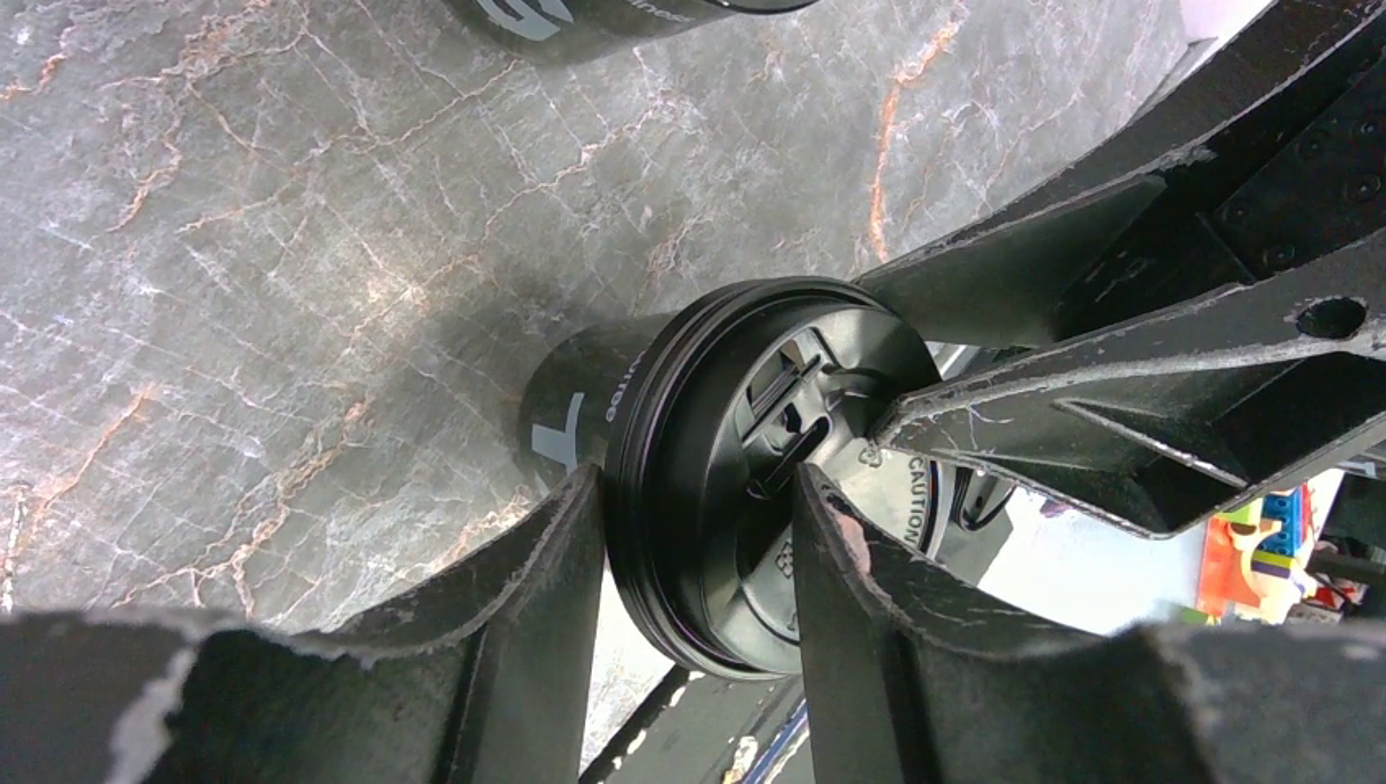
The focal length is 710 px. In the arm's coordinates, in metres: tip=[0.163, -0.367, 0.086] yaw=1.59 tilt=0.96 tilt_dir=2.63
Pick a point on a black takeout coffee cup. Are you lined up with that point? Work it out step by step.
Black takeout coffee cup: pixel (563, 418)
Spot straight below the gripper: (694, 482)
Gap right in the picture ≈ -0.006 m
Gap up in the picture ≈ 0.009 m
Picture right, in the arm's axes = (cos(yaw), sin(yaw)) = (cos(1.59), sin(1.59)) = (-0.019, 1.000)
Picture up, in the arm's axes = (-sin(yaw), cos(yaw)) = (-1.000, -0.019)
Move = gap right × picture right + gap up × picture up = -0.006 × (-0.019, 1.000) + 0.009 × (-1.000, -0.019) = (-0.009, -0.006) m
Target = tip + move = (0.163, -0.367) + (-0.009, -0.006) = (0.154, -0.373) m
Distance to move = √((-0.009)² + (-0.006)²) = 0.011 m
Lined up (within 0.02 m)? 0.011 < 0.02, so yes
